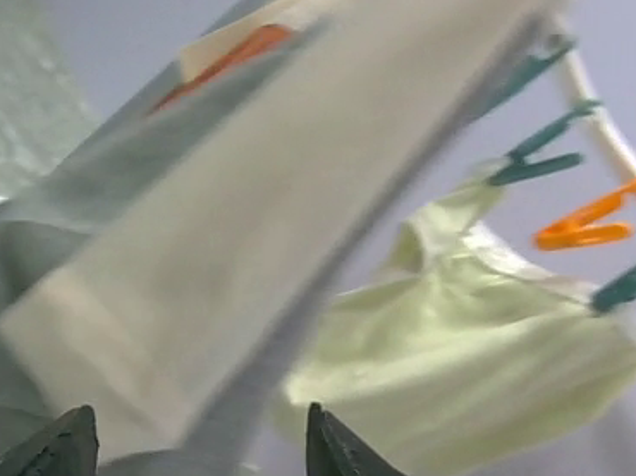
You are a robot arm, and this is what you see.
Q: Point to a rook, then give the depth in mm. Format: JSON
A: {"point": null, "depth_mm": null}
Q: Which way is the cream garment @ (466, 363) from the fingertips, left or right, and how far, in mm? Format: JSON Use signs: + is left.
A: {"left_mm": -166}
